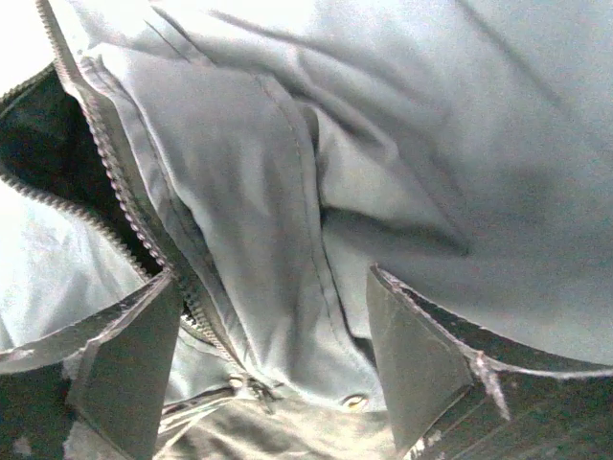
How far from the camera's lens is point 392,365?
11.8 cm

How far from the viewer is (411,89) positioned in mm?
142

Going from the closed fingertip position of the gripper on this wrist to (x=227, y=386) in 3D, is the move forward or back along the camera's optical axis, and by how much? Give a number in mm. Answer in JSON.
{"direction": "forward", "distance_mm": 81}

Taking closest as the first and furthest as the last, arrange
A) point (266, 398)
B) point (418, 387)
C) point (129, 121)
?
point (418, 387), point (129, 121), point (266, 398)

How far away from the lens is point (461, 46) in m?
0.137

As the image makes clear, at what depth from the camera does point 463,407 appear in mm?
74

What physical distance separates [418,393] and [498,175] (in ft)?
0.264

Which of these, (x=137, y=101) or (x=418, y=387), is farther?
(x=137, y=101)

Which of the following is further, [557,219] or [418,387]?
[557,219]

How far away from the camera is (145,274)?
171 millimetres

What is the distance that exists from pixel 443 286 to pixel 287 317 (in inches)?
2.26

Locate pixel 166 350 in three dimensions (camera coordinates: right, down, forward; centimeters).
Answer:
(-4.3, 3.6, 12.2)

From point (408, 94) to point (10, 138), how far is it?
154 mm

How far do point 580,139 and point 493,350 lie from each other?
90 millimetres

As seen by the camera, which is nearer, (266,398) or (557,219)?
(557,219)

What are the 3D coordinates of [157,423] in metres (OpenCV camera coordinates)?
(-0.043, 0.055, 0.115)

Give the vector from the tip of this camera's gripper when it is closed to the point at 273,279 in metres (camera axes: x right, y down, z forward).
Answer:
(0.000, 0.001, 0.001)

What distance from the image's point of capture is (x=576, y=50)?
0.129m

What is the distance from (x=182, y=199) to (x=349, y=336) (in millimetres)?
81

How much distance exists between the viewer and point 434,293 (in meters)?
0.150

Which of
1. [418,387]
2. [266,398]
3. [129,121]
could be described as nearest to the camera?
[418,387]

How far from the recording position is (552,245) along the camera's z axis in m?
0.143

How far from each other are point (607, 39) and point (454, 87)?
0.042 metres

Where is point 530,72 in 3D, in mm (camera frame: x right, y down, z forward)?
(70, -49, 134)

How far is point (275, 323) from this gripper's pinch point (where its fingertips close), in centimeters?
1.8

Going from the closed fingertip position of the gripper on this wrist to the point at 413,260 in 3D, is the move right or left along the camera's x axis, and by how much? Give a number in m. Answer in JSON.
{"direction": "right", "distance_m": 0.050}

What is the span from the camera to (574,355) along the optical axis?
15.3 centimetres
